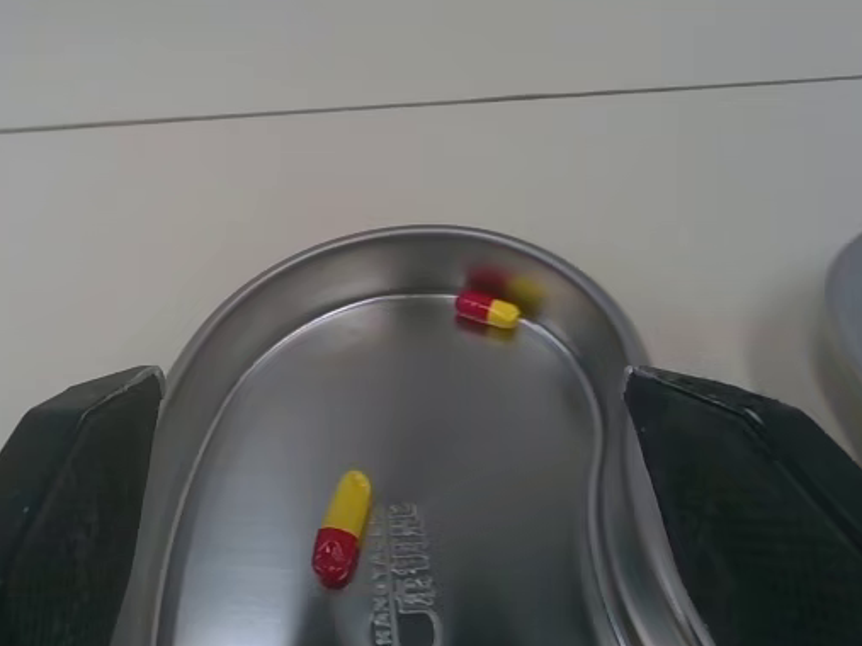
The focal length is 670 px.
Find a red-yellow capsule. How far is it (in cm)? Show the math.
Location: (340, 532)
Opposite edges: (327, 587), (355, 471)
Span in the image = √((355 - 327)² + (587 - 471)²) = 119 px
Actual span ≈ 2.7 cm
Depth = focal length × actual span / span in the image = 670 × 2.7 / 119 = 15.2 cm
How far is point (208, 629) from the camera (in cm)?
14.0
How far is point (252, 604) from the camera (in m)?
0.143
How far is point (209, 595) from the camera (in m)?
0.145
